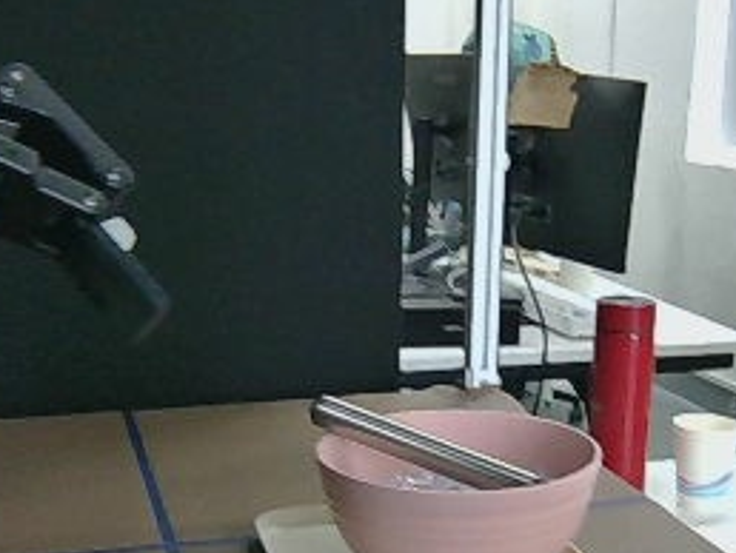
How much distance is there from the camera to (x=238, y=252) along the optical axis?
1.415m

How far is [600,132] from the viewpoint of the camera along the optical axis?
222.0 centimetres

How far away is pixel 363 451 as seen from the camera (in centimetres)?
94.2

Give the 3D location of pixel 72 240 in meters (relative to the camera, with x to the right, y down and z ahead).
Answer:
(-0.088, -0.010, 0.407)

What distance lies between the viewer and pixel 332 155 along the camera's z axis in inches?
56.55

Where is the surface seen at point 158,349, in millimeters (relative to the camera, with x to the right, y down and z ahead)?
(-219, 77, 1400)

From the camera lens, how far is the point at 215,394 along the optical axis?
1424 millimetres

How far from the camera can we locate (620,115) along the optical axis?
218.2 cm

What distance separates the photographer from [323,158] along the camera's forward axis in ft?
4.699

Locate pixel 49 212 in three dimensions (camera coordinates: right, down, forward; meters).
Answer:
(-0.094, -0.018, 0.403)

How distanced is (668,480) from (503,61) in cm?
49.0

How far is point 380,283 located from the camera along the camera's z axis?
1.471 meters

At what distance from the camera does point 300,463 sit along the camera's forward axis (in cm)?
119.5
